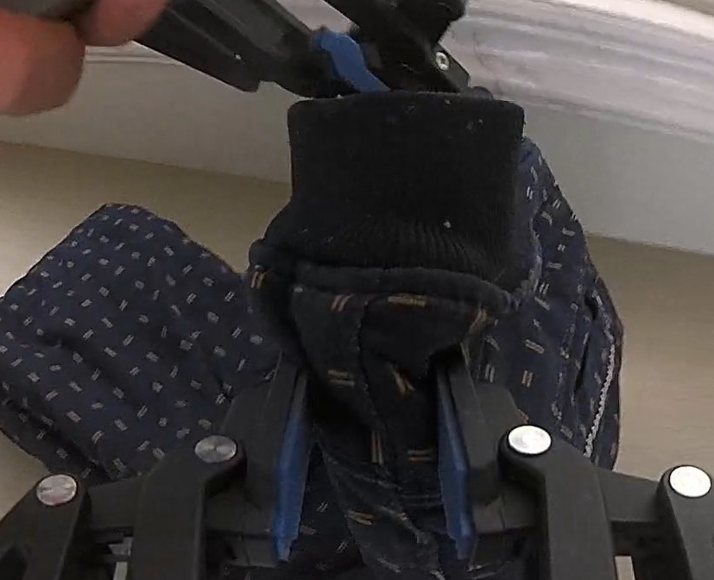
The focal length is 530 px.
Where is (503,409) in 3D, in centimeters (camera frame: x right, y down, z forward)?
(2.5, 2.1, 8.8)

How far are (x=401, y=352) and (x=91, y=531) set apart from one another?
6.0 centimetres

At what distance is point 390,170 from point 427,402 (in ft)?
0.14

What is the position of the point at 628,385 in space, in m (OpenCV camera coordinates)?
(0.178, 0.068, 0.316)

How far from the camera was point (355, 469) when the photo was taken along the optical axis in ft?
0.34

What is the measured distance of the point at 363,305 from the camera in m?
0.09

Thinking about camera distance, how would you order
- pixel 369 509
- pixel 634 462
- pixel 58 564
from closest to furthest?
pixel 58 564, pixel 369 509, pixel 634 462

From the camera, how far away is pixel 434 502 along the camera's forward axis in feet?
0.34

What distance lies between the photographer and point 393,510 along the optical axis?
0.345ft

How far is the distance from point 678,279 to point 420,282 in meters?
0.38

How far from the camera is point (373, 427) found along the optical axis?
10.0cm

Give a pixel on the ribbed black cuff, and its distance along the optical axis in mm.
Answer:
(408, 177), 92 mm

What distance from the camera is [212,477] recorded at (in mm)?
73

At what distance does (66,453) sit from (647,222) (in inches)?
16.48

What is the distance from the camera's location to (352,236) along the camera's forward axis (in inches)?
3.69

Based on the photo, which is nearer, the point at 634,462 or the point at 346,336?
the point at 346,336

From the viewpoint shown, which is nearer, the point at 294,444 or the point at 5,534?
the point at 5,534

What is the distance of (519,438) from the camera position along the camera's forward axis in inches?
3.07
